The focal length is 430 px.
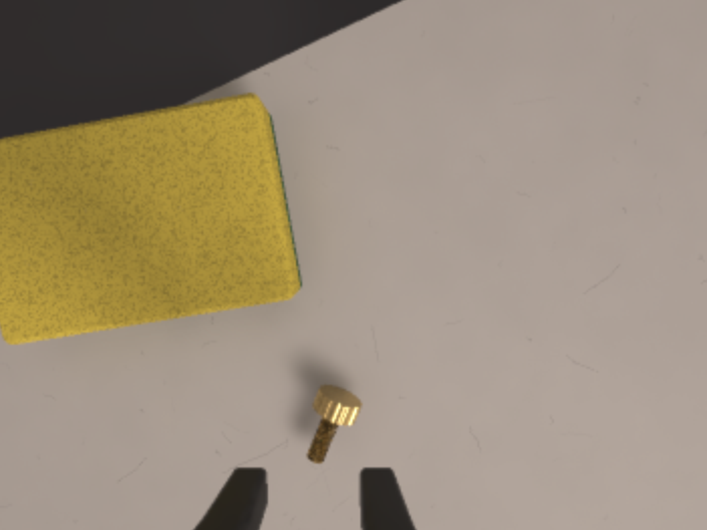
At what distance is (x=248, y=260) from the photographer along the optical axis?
0.155 meters

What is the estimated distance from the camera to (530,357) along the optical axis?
183 mm

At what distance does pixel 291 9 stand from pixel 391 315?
12.8cm

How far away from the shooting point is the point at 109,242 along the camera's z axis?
0.505 feet

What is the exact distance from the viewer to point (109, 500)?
7.33 inches

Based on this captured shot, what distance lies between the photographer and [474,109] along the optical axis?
176mm

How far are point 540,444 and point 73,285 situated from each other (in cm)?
20.2

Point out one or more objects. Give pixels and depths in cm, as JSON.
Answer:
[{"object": "bolt", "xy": [335, 412], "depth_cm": 16.4}, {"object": "sponge", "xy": [131, 218], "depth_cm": 15.3}]

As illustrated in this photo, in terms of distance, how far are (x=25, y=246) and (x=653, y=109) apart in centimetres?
24.5

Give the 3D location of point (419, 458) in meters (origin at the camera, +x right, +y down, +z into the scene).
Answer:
(0.030, 0.087, 0.186)

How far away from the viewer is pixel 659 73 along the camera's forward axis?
0.175 m

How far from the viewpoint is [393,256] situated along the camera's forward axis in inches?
7.06

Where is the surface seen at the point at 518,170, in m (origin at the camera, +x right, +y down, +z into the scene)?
(0.067, -0.038, 0.177)

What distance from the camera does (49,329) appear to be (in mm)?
156
